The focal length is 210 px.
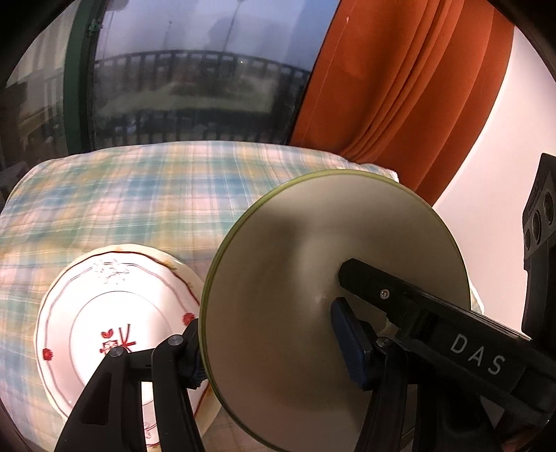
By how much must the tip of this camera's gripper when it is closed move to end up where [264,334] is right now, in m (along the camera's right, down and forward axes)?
(-0.007, 0.009, -0.034)

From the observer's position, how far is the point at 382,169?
64.7 cm

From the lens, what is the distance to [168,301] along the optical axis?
163mm

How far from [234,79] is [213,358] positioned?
2.270 ft

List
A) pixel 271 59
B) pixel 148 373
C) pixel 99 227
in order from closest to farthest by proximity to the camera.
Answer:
pixel 148 373, pixel 99 227, pixel 271 59

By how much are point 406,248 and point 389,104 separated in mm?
535

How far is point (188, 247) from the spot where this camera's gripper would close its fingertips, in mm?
176

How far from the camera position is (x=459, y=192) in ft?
2.990

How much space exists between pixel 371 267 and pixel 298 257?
3.9 centimetres

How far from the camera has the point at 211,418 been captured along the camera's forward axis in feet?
0.369

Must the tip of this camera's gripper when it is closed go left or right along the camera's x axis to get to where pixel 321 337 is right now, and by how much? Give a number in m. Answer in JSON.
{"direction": "right", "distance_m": 0.024}

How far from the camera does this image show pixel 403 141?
57.0 cm

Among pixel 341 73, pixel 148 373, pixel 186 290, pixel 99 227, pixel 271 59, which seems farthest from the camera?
pixel 271 59

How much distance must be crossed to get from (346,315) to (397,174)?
0.745 meters

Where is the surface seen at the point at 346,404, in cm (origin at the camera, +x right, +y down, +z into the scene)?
(3.6, 8.8, 8.8)

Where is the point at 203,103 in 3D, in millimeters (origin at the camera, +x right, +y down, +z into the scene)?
(-236, -429, 522)

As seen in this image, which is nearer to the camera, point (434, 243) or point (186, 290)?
point (434, 243)

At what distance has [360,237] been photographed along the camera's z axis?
0.115 m

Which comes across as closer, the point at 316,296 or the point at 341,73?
the point at 316,296

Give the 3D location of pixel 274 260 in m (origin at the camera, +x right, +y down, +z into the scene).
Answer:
(-0.003, 0.008, 0.101)

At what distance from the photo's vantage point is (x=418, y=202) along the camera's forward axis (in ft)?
0.299

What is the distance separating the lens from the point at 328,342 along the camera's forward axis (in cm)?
11.2

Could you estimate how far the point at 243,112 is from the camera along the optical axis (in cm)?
59.2

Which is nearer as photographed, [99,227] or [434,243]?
[434,243]

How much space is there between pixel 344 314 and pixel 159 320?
155 mm

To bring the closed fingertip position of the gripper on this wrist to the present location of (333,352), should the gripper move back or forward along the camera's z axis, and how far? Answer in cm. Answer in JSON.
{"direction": "back", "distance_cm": 2.0}

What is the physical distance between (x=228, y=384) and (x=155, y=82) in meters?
0.709
